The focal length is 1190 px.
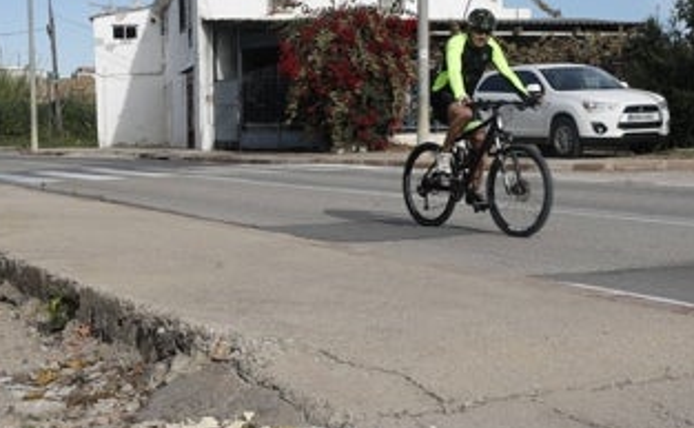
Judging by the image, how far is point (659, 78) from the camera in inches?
1011

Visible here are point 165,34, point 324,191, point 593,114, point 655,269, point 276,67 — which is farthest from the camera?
point 165,34

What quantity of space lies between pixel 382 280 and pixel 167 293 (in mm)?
1312

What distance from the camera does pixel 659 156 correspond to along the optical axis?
71.5 feet

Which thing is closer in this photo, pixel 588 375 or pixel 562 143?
pixel 588 375

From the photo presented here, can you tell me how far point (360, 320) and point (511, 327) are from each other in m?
0.70

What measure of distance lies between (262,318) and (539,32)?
90.3 feet

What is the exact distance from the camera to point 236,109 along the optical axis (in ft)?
112

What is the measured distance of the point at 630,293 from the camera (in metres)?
7.19

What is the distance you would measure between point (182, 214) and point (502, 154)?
4366mm

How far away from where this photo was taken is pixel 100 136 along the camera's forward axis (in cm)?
4471

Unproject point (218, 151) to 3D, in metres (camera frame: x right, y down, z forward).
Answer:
(-3.62, -1.75, 33.20)

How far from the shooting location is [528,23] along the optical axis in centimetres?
3199

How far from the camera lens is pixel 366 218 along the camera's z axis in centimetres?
1188

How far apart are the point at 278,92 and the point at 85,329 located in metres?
26.5

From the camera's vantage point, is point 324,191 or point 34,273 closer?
point 34,273

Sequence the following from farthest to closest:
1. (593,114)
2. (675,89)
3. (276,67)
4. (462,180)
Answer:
(276,67) > (675,89) > (593,114) > (462,180)

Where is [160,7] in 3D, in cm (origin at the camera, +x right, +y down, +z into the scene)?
(-687, -761, 4333)

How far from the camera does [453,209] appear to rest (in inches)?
441

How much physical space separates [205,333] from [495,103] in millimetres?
5484

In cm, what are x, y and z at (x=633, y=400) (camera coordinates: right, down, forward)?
(104, 68, 440)

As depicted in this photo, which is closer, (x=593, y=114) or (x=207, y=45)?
(x=593, y=114)

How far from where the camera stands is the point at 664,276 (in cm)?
790
